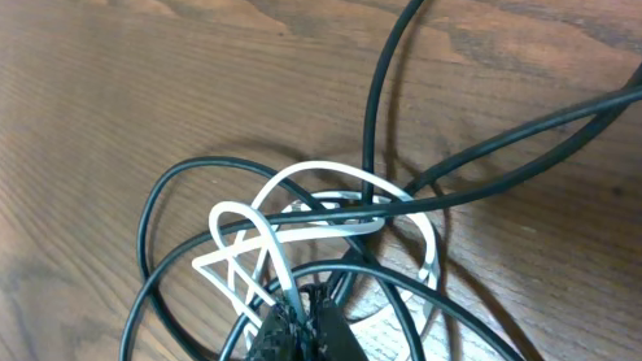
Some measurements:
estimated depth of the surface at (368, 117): 17.3 cm
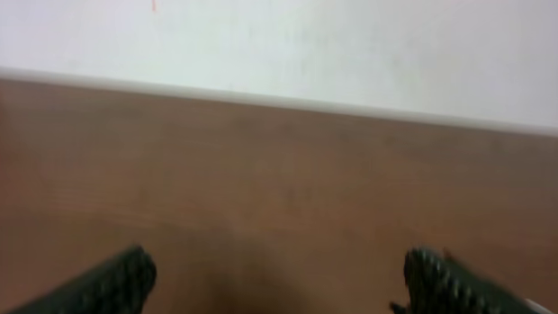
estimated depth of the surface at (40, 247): 29.7 cm
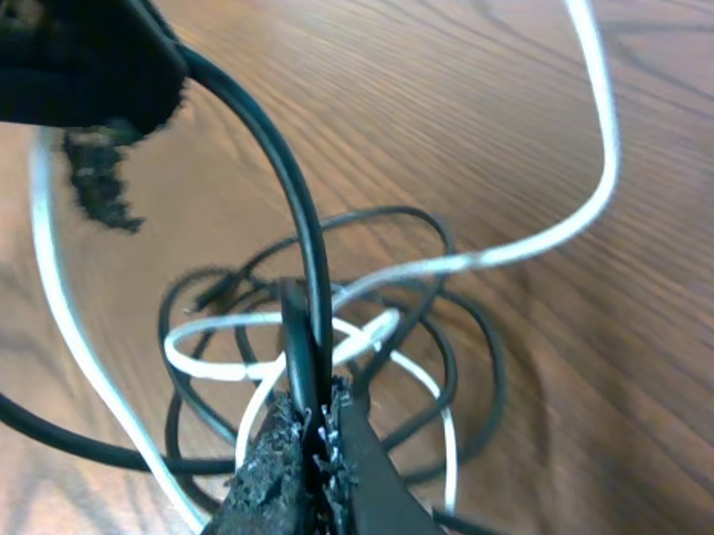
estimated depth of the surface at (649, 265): 25.8 cm
